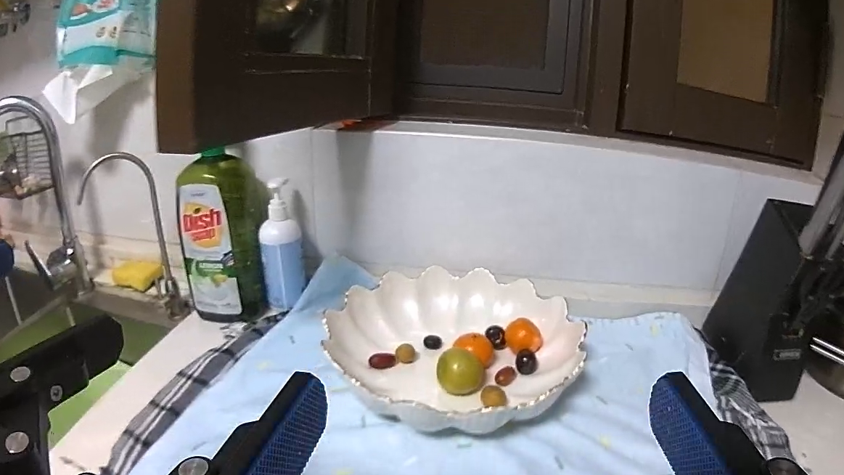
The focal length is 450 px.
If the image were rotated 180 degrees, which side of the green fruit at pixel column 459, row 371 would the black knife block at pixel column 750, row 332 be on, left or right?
Left.
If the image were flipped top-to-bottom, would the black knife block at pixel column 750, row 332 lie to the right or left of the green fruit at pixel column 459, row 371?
Right.
